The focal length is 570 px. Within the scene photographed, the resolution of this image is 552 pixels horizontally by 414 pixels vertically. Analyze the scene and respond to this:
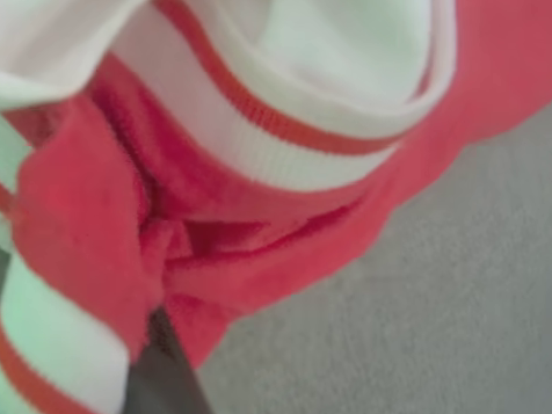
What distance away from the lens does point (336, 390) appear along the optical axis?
164 mm

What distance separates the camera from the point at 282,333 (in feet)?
0.50

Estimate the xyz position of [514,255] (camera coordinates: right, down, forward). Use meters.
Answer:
(0.081, 0.016, 0.231)

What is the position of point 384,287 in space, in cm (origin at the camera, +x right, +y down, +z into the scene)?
(3.0, 2.3, 18.0)

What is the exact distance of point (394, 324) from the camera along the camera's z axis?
0.599 feet

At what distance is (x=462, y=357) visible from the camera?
20.6 cm

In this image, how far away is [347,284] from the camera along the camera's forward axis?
16.9 cm

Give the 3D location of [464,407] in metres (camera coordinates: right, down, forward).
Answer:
(0.058, 0.064, 0.207)

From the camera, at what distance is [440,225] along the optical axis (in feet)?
0.66

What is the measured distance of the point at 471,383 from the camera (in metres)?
0.21

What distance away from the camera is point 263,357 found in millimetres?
146

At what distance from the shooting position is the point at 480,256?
215 mm
